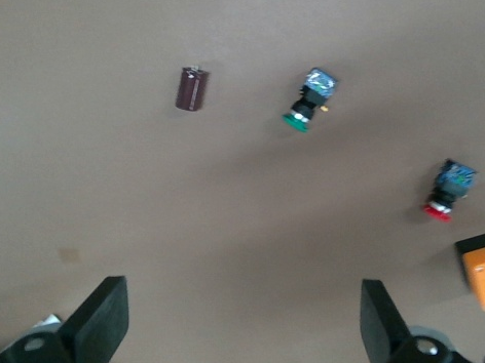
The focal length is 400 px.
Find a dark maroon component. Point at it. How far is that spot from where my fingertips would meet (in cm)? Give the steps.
Where the fingertips would meet: at (247, 287), depth ≈ 16.4 cm
Dark maroon component: at (194, 79), depth ≈ 49.3 cm
Ahead = object depth - fingertip depth = 49.3 - 16.4 = 32.9 cm
Right of the fingertips ≈ -8.7 cm
Down from the fingertips ≈ -13.9 cm
Total distance = √(ahead² + right² + down²) = √(32.9² + (-8.7)² + (-13.9)²) = 36.8 cm
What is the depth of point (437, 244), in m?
0.563
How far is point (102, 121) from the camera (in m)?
0.537
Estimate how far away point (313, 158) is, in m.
0.539
